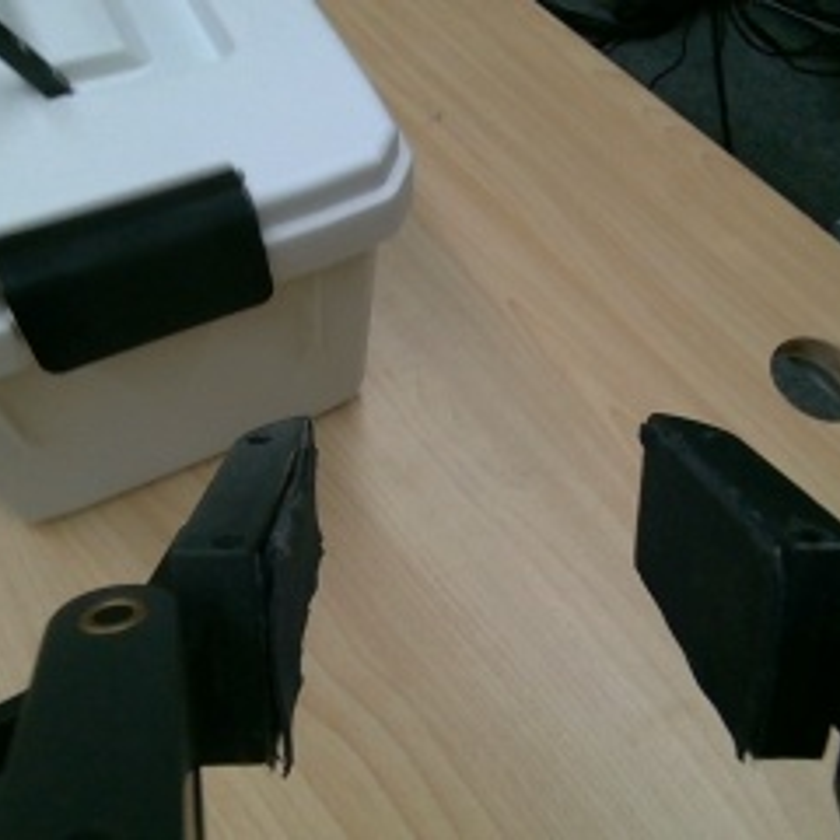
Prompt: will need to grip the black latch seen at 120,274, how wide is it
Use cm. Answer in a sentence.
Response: The width of the black latch seen at 120,274 is 3.6 cm.

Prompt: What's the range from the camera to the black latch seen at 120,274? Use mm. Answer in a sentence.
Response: The black latch seen at 120,274 appears at a camera distance of 194 mm.

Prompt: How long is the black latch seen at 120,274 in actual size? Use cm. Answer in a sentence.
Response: Along its longest axis, the black latch seen at 120,274 measures 6.5 cm.

